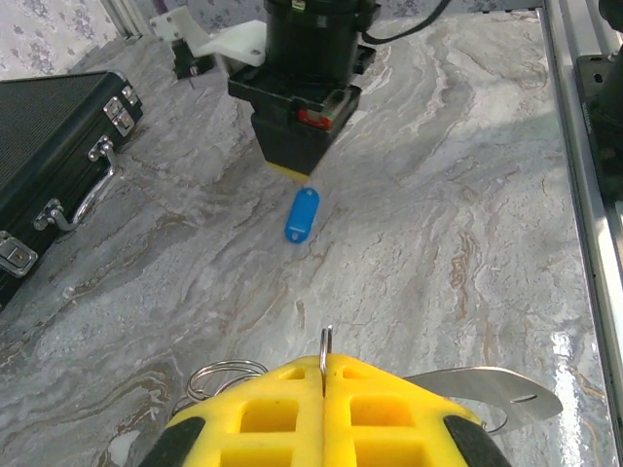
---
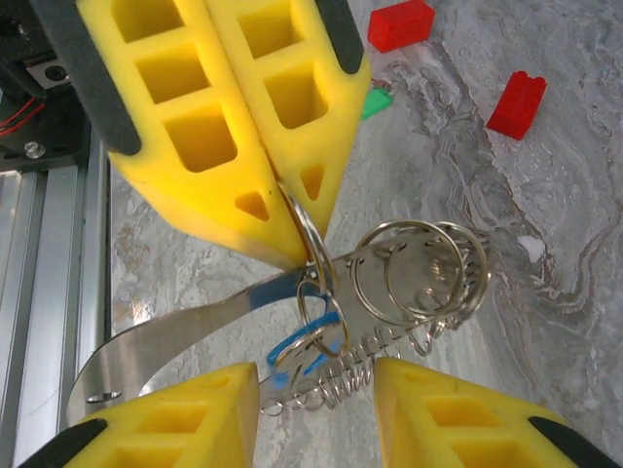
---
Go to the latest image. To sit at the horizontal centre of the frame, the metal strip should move right.
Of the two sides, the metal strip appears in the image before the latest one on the right.
